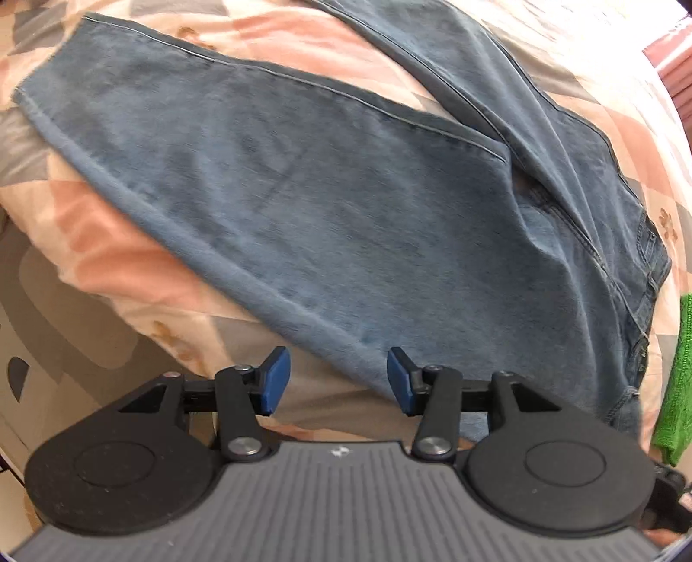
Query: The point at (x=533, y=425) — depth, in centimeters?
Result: 6.1 centimeters.
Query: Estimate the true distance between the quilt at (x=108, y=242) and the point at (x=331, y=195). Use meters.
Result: 0.186 meters.
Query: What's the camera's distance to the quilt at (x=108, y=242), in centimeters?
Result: 21.5 centimeters.
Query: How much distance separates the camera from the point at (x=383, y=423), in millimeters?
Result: 224 millimeters.
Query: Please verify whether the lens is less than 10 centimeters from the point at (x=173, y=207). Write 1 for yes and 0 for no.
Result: 0
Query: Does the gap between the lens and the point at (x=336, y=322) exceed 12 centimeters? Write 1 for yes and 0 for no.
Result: 1
